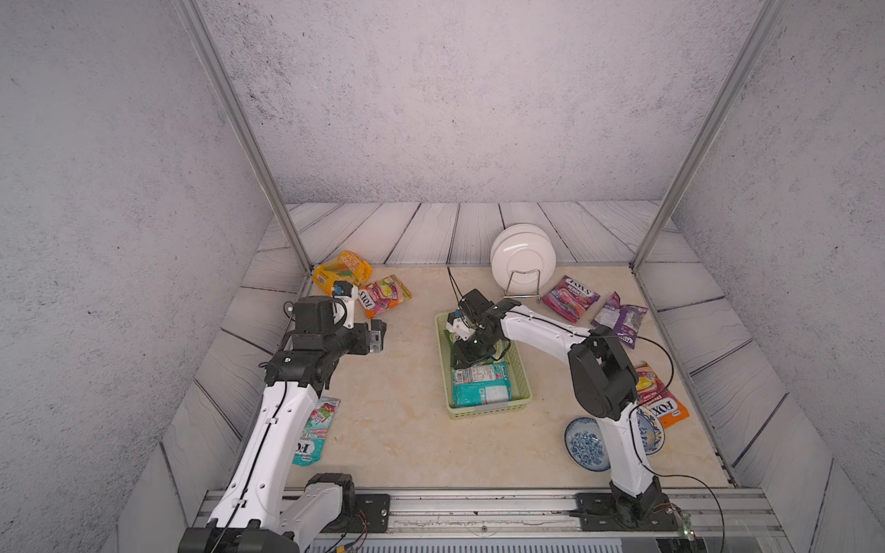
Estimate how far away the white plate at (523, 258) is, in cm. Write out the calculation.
Opposite edges: (490, 258), (556, 258)
Physical size ≈ 19.9 cm
Apparent size = 556 - 490 = 66 px
Focal length ≈ 350 px
Depth = focal length · physical size / apparent size = 350 · 19.9 / 66 = 105.5 cm
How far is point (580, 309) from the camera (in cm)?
109.5
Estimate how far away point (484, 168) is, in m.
0.992
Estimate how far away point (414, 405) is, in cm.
91.1
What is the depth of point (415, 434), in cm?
86.1
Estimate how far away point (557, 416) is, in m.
0.885
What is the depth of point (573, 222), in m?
1.136
